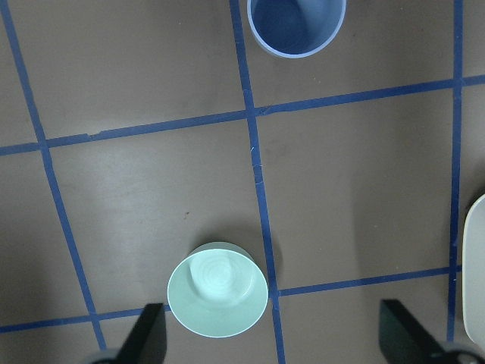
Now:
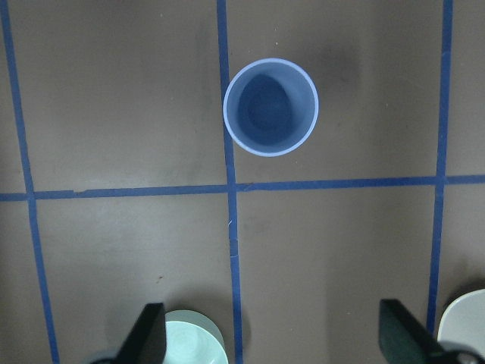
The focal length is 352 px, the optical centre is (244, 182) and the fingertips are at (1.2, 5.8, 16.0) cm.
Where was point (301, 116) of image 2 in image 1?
[320, 25]
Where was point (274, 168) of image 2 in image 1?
[292, 87]
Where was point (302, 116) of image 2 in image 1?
[322, 24]
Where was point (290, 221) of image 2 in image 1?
[312, 140]
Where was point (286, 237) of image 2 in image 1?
[309, 158]
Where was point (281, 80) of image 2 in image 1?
out of view
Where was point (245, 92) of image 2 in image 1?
[257, 7]
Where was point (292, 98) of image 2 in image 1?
[308, 7]
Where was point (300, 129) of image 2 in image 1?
[320, 38]
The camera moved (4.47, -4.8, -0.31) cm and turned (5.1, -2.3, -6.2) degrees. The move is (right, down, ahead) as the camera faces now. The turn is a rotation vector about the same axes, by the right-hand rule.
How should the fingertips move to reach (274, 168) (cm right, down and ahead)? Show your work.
Same point in image 1: (292, 87)
Lens distortion: small
Corrected for the turn = (292, 87) rotated by (-5.1, 2.3, 6.2) degrees = (314, 126)
Disparity in y = 126 - 168 = -42 px
Pixels from centre = 126 - 182 = -56 px
Depth = (focal length * move down - pixels from centre * move ahead) / disparity = (352 * (-4.8) - (-56) * (-0.31)) / (-42) = (-1689.6 - 17.36) / (-42) = -1706.96 / (-42) = 40.6 cm
Right of the camera = (x - centre x) * depth / focal length = (274 - 244) * 40.6 / 352 = 3.5 cm
Down from the camera = (y - centre y) * depth / focal length = (168 - 182) * 40.6 / 352 = -1.6 cm
Offset = (right, down, depth) - fingertips = (3.5, -1.6, 40.6) - (1.2, 5.8, 16.0) = (2.3, -7.4, 24.6) cm
Between the fingers? no
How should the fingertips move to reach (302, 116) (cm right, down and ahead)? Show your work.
Same point in image 1: (322, 24)
Lens distortion: small
Corrected for the turn = (322, 24) rotated by (-5.1, 2.3, 6.2) degrees = (349, 69)
Disparity in x = 349 - 302 = 47 px
Pixels from centre = 349 - 244 = 105 px
Depth = (focal length * move right - pixels from centre * move ahead) / disparity = (352 * 4.47 - 105 * (-0.31)) / 47 = (1573.44 - (-32.55)) / 47 = 1605.99 / 47 = 34.2 cm
Right of the camera = (x - centre x) * depth / focal length = (302 - 244) * 34.2 / 352 = 5.6 cm
Down from the camera = (y - centre y) * depth / focal length = (116 - 182) * 34.2 / 352 = -6.4 cm
Offset = (right, down, depth) - fingertips = (5.6, -6.4, 34.2) - (1.2, 5.8, 16.0) = (4.4, -12.2, 18.2) cm
Between the fingers? no
